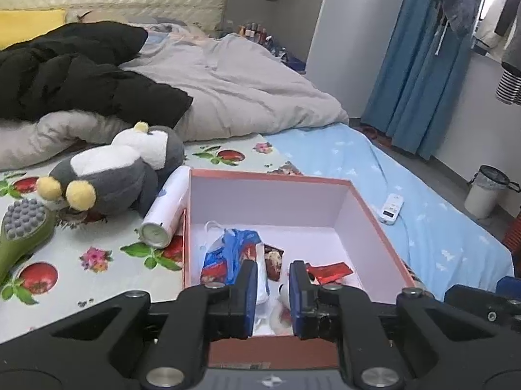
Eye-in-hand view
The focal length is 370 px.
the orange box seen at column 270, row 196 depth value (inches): 26.8
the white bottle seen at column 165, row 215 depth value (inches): 24.0
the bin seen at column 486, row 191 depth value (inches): 79.8
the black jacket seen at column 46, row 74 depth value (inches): 28.6
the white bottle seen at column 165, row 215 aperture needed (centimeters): 5.9
